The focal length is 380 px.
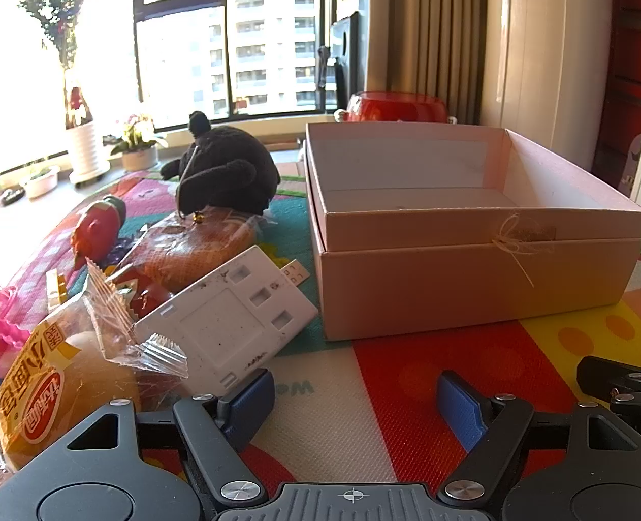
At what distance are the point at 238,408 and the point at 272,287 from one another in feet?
0.27

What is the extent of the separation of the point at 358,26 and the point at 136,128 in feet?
5.52

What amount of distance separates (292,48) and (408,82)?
1854mm

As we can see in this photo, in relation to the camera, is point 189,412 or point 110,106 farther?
point 110,106

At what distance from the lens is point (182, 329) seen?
0.486 feet

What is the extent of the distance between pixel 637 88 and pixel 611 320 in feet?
3.25

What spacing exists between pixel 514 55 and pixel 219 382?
931mm

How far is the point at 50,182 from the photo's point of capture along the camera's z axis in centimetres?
224.4

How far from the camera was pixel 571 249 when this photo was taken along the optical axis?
0.16 meters

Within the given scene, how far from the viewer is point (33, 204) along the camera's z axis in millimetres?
2086

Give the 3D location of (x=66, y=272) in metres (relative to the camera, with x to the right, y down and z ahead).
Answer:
(-0.197, 0.005, 0.247)

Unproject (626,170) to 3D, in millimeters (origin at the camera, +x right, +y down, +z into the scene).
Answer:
(842, -273, 787)

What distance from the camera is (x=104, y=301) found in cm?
13.1

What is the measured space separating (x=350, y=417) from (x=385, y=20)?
1.04 m

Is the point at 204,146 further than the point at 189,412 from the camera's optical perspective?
Yes

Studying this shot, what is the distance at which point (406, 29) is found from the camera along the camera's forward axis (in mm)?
882

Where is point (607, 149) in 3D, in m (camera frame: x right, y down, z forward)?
(0.803, -0.336, 0.821)

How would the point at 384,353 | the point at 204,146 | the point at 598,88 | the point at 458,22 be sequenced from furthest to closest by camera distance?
the point at 458,22 > the point at 598,88 > the point at 204,146 > the point at 384,353

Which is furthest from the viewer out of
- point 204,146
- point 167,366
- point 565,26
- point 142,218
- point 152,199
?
point 565,26

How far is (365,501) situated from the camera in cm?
5.4

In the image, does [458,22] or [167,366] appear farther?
[458,22]

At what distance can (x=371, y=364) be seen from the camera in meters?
0.17

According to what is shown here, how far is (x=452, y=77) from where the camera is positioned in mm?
917
